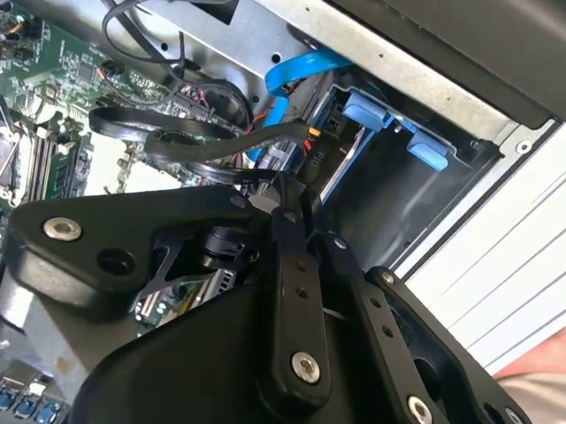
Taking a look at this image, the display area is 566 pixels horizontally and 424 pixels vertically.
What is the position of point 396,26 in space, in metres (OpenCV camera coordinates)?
(0.037, -0.059, 0.111)

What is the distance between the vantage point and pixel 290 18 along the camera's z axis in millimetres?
113

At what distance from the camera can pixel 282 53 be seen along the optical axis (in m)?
0.18

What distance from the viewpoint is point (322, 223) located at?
5.35 inches

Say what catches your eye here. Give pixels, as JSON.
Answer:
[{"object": "black flat disk wire", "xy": [222, 142]}, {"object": "blue flat wire", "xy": [296, 71]}, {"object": "small black wire connector", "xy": [324, 154]}]

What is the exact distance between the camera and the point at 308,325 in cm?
7.6

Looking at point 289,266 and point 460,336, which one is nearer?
point 289,266

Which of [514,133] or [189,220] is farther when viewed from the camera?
[514,133]

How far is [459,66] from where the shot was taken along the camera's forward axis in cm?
11.4

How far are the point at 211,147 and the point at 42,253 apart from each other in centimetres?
7.7

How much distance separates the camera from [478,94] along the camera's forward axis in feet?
0.39

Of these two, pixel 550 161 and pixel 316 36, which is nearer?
pixel 316 36

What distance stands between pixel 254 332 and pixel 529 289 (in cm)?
37.7

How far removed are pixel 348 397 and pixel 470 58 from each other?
0.351 feet

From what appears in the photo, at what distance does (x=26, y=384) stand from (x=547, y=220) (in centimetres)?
51.5

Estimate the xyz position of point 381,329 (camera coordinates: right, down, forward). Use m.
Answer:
(0.024, 0.029, 0.084)

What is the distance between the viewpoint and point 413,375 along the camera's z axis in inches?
2.92

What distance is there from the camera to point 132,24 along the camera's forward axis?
26.7cm
